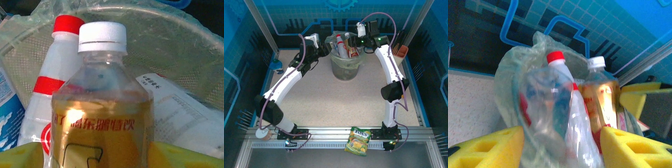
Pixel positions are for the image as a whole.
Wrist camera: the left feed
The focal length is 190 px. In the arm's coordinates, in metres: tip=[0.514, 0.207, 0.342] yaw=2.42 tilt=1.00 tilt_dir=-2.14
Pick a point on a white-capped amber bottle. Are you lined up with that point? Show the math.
White-capped amber bottle: pixel (100, 108)
Spot straight below the gripper: (95, 151)
Offset right in the picture ≈ 0.005 m
Offset up in the picture ≈ 0.020 m
Picture right, in the arm's axes = (cos(yaw), sin(yaw)) = (cos(2.42), sin(2.42)) = (-0.751, 0.661)
Picture up, in the arm's axes = (-sin(yaw), cos(yaw)) = (-0.661, -0.751)
Move = offset right · picture right + offset up · picture up = 0.005 · (-0.751, 0.661) + 0.020 · (-0.661, -0.751) = (-0.017, -0.012) m
New position = tip + move = (0.514, 0.207) + (-0.017, -0.012) = (0.497, 0.195) m
Length of the move = √((-0.017)² + (-0.012)²) = 0.021 m
Lined up (within 0.02 m)? 0.021 ≥ 0.02, so no
